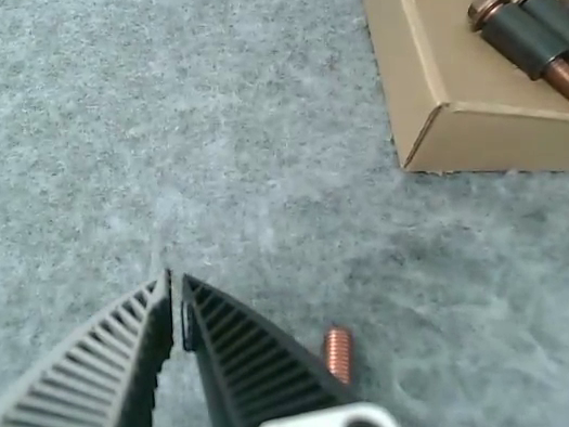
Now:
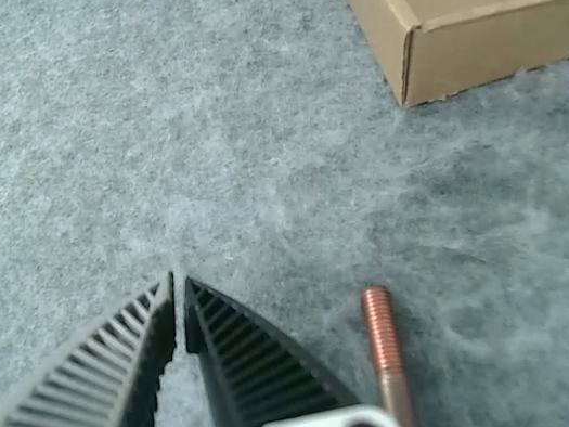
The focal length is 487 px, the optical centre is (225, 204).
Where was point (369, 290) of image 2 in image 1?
[334, 330]
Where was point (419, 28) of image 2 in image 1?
[447, 106]
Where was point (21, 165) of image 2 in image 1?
[13, 108]
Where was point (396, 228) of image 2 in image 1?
[370, 279]
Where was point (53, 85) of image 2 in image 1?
[68, 38]
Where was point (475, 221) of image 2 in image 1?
[441, 293]
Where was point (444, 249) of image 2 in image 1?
[410, 311]
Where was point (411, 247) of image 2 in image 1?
[380, 300]
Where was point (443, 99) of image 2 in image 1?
[440, 174]
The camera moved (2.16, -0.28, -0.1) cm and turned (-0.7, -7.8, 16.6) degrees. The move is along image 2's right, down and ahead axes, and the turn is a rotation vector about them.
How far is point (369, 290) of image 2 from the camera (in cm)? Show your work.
Same point in image 1: (334, 330)
Lens distortion: small
Without the rotation = (334, 330) rotated by (0.7, 7.8, -16.6) degrees = (438, 282)
Disparity in x = 438 - 369 = 69 px
Pixels from centre = 438 - 225 = 213 px
Depth = (focal length * move right - pixels from centre * move ahead) / disparity = (487 * 2.16 - 213 * (-0.1)) / 69 = (1051.92 - (-21.3)) / 69 = 1073.22 / 69 = 15.6 cm
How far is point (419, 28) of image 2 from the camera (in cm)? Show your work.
Same point in image 1: (447, 106)
Lens distortion: small
Without the rotation = (447, 106) rotated by (0.7, 7.8, -16.6) degrees = (491, 19)
Disparity in x = 491 - 419 = 72 px
Pixels from centre = 491 - 225 = 266 px
Depth = (focal length * move right - pixels from centre * move ahead) / disparity = (487 * 2.16 - 266 * (-0.1)) / 72 = (1051.92 - (-26.6)) / 72 = 1078.52 / 72 = 15.0 cm
